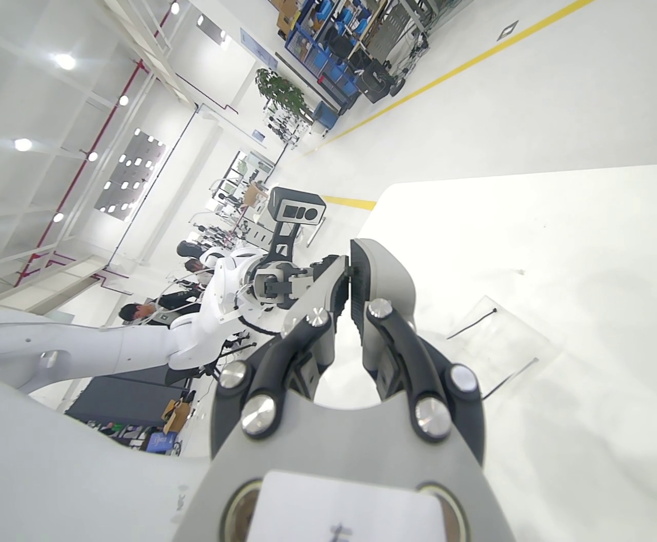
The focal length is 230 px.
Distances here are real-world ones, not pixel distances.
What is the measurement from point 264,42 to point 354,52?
6.143 ft

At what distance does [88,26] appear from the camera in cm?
381.9

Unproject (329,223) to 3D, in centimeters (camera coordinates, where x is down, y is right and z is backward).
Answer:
(-38.1, -24.1, -291.6)

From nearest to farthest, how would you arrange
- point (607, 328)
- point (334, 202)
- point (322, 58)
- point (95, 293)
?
point (607, 328), point (334, 202), point (322, 58), point (95, 293)

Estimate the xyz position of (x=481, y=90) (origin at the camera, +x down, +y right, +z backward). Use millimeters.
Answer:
(-1258, 1026, -1764)

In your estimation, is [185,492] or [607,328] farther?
[185,492]

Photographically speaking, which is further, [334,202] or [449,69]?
[334,202]

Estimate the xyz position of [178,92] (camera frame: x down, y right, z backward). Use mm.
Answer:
(-3839, -4052, -5454)

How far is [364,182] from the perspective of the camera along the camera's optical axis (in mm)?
2654

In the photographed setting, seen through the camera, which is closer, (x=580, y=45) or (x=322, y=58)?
(x=580, y=45)

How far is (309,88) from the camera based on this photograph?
4.650 metres

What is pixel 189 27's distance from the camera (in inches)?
192.84

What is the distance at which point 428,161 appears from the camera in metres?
1.866

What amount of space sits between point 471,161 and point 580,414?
5.189 ft

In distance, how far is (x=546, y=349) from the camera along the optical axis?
0.937 feet

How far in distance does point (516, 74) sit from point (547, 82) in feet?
1.070

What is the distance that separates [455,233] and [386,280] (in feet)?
1.424

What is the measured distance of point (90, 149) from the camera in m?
5.009

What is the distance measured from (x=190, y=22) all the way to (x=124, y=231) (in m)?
4.982

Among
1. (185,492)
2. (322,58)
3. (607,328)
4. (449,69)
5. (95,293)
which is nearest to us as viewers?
(607,328)

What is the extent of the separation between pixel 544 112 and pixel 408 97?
196.8cm

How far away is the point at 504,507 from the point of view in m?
0.250

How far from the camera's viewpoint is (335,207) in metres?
3.015
